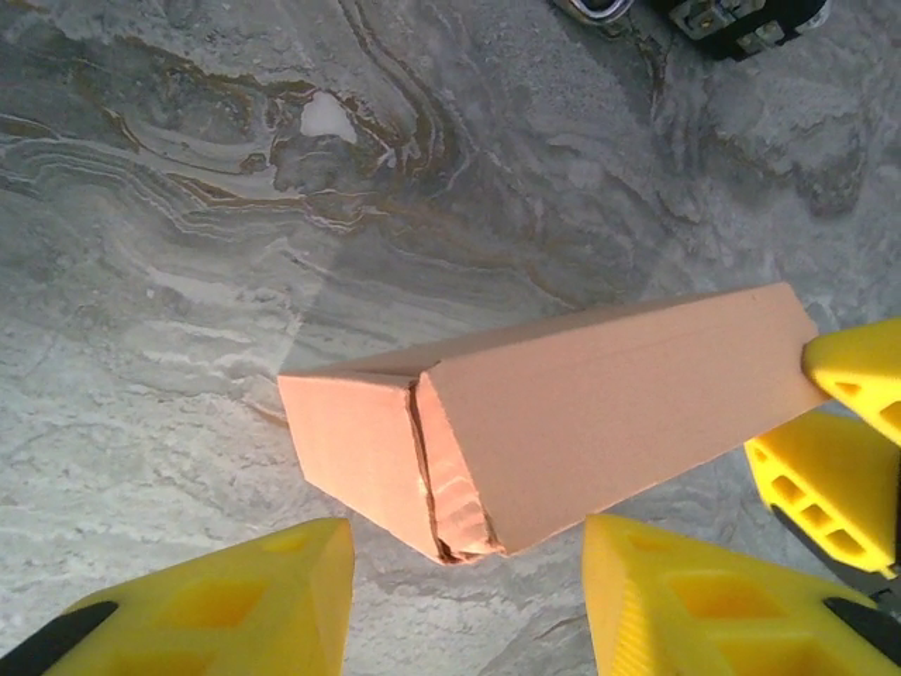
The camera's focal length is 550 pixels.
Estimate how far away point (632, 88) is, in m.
0.297
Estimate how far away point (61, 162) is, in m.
0.163
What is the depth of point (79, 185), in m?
0.166
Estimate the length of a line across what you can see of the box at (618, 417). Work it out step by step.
Real size ~ 16.3 cm
Endpoints: (310, 482), (805, 378)
Size in pixels = sqrt((805 - 310)**2 + (482 - 378)**2) = 506 px
